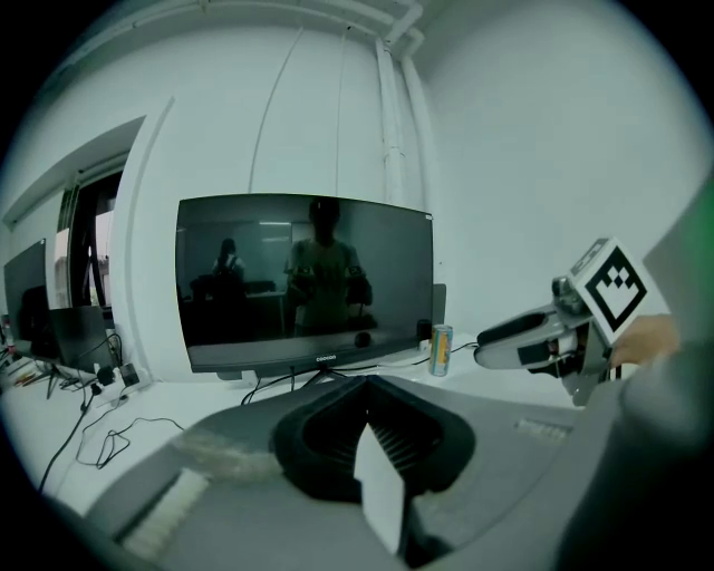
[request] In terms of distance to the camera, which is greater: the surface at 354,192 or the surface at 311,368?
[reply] The surface at 354,192
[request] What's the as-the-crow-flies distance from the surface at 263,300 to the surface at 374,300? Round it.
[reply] 9 inches
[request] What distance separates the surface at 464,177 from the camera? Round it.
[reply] 27 inches
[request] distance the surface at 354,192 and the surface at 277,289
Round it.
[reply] 19 inches
